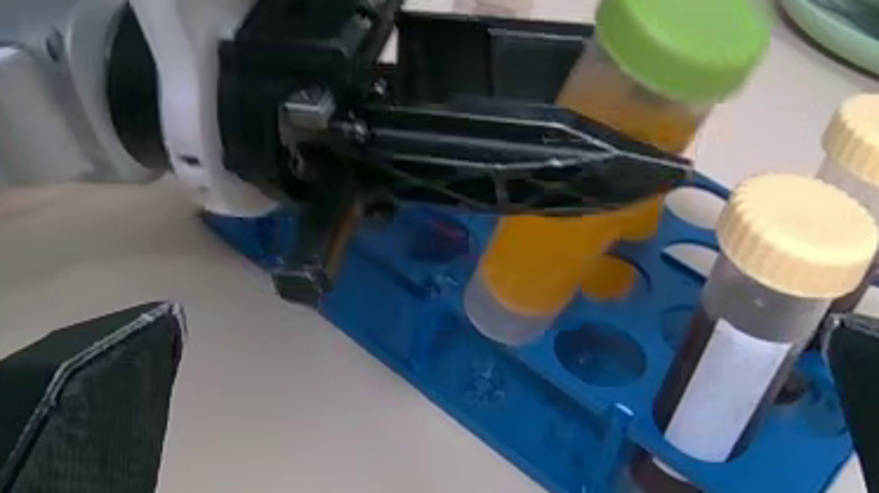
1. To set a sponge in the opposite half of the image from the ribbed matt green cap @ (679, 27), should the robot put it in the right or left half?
left
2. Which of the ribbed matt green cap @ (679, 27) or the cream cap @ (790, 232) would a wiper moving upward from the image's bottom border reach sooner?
the cream cap
